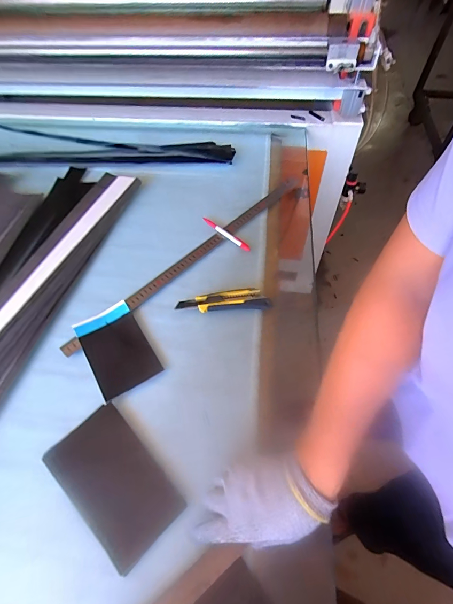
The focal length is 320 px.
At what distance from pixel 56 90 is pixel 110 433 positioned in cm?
106.7

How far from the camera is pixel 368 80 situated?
2.862ft

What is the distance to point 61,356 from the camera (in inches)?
21.01

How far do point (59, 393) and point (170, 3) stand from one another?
5.105ft

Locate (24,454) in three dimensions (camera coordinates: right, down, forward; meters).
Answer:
(-0.282, 0.213, 0.449)

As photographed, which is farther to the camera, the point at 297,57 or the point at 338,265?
the point at 338,265

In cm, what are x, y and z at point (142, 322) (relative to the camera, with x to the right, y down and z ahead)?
(-14.8, 3.6, 56.7)

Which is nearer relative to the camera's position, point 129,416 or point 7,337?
point 129,416

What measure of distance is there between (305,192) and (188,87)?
0.501 metres

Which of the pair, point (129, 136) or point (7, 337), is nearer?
point (7, 337)

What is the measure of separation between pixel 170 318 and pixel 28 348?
0.239 m

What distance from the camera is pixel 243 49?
2.772 feet

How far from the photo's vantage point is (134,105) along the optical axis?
1048mm

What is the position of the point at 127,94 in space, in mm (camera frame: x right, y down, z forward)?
(-303, -637, 986)

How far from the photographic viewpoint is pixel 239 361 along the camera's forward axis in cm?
52.4

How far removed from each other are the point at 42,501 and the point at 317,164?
1077mm

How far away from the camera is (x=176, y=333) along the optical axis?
0.548 meters

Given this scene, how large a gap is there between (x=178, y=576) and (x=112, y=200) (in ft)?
2.259

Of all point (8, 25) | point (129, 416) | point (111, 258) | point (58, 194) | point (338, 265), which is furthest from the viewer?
point (338, 265)

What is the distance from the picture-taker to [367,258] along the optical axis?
65.59 inches

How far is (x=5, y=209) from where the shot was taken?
0.758 m

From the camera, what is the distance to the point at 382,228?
185.2 cm

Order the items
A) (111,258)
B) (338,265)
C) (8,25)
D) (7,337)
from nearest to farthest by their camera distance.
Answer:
(7,337) < (111,258) < (8,25) < (338,265)
